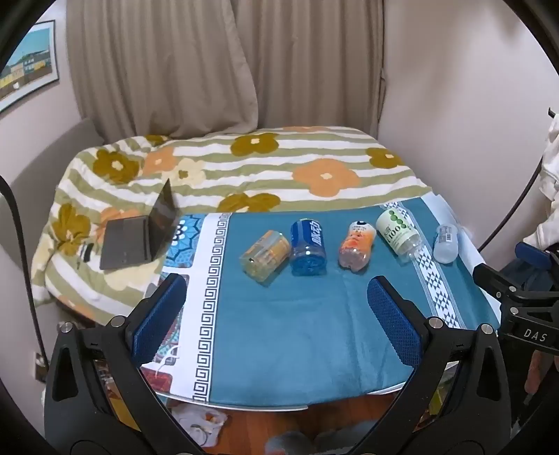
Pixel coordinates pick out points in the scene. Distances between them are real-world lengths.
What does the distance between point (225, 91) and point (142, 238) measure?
96.1 centimetres

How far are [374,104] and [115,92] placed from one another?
1.927 metres

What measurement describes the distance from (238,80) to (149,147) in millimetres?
773

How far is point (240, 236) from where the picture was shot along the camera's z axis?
463 millimetres

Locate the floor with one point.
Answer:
[247, 430]

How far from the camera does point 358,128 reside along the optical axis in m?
1.536

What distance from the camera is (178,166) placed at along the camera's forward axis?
106.4cm

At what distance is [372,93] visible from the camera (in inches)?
52.23

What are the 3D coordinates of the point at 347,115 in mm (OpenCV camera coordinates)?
(526, -779, 1457)

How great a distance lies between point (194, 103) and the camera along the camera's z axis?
3.861ft

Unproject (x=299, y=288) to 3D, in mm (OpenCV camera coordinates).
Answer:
(38, 124, 362)

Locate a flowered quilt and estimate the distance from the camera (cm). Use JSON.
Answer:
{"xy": [245, 168], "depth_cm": 99.2}

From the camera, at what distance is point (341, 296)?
34.0 centimetres

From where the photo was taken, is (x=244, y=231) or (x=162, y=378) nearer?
(x=162, y=378)

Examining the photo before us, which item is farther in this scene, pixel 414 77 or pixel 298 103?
pixel 298 103

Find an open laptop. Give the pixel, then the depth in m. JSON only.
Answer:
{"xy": [140, 235], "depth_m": 0.706}

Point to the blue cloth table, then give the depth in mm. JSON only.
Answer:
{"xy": [280, 333], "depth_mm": 302}

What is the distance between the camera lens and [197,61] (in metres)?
0.967

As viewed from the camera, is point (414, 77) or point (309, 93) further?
point (309, 93)

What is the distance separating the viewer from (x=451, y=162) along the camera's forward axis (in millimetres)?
787

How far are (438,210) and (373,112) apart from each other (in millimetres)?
1319
